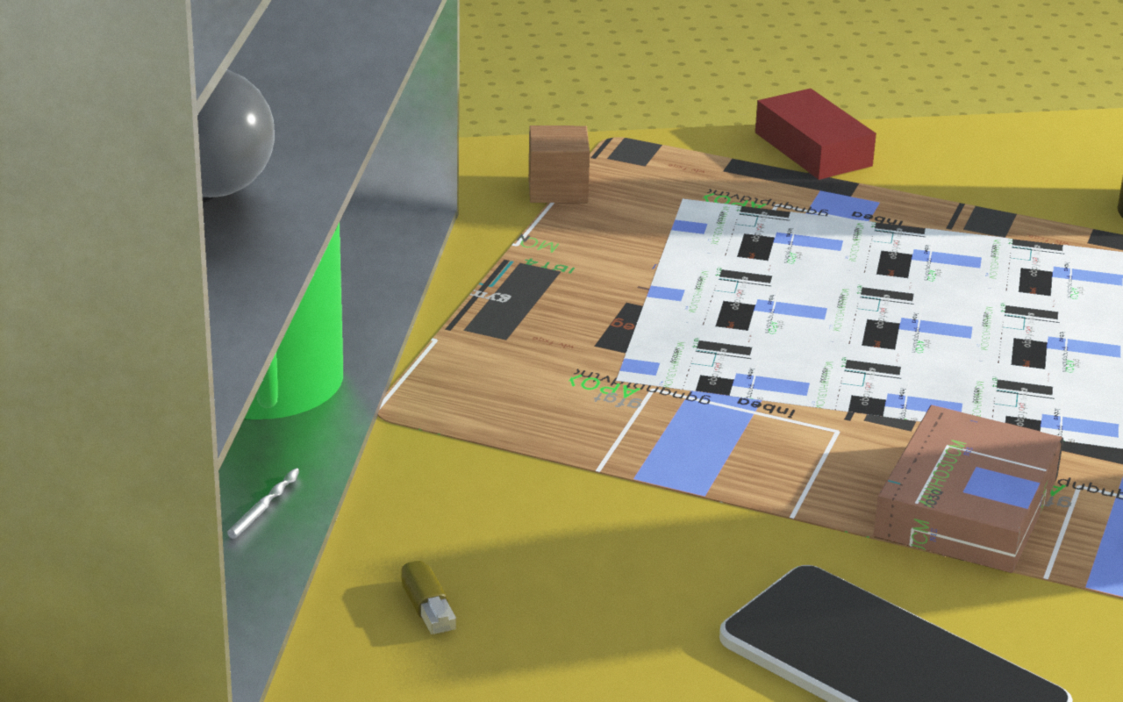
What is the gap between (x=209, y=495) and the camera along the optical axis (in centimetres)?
91.6

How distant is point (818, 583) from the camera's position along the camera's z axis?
1103mm

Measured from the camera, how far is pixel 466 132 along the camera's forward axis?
3.21m

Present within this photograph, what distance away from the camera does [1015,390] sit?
126.3 centimetres

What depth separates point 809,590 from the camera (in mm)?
1099

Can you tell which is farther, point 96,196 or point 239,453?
point 239,453

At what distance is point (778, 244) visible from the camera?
54.80 inches

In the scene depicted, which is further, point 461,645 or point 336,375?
point 336,375

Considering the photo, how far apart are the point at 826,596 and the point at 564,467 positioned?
0.16 metres

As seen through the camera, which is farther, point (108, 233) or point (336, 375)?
point (336, 375)

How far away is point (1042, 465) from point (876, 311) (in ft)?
0.64

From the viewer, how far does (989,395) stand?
1.26 m

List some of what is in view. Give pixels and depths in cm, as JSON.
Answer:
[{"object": "plug", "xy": [427, 597], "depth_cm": 108.1}, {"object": "cube", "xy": [559, 164], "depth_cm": 141.5}]

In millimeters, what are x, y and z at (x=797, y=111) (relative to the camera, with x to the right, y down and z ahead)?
(147, -148, 1491)

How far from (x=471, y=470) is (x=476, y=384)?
0.256 feet

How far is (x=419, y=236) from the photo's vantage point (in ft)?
4.53

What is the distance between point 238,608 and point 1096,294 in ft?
1.78

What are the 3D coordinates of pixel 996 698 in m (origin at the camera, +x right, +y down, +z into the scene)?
(0.188, 0.150, 1.036)
